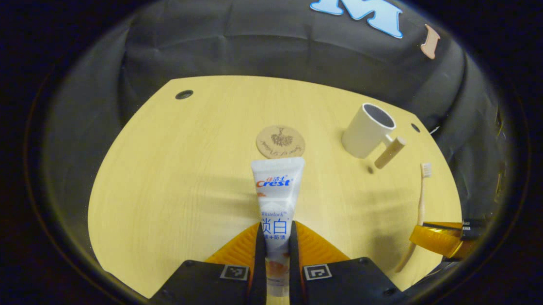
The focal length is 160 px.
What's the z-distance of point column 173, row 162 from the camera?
The distance from the camera to point column 173, row 162 is 26.6 cm.

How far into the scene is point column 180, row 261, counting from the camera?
Point column 180, row 261 sits 14.5 cm from the camera.

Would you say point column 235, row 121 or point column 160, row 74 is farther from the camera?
Comparing point column 160, row 74 and point column 235, row 121, the more distant object is point column 160, row 74.

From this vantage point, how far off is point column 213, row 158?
The estimated depth of point column 213, row 158 from the camera is 28.5 cm.

